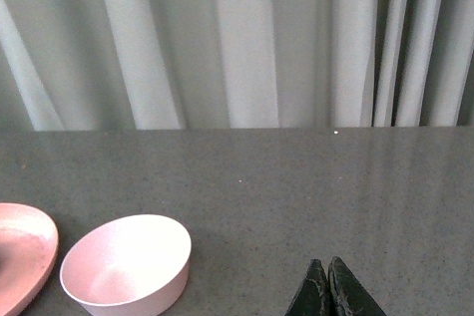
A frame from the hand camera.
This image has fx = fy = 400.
To get to the plate at pixel x=20, y=232 in this view, which way must the bowl at pixel x=125, y=272 slide, left or right?
left
With the gripper fingers opening to 3 inches, is the bowl at pixel x=125, y=272 narrow enough to fit between them? (yes/no)
No
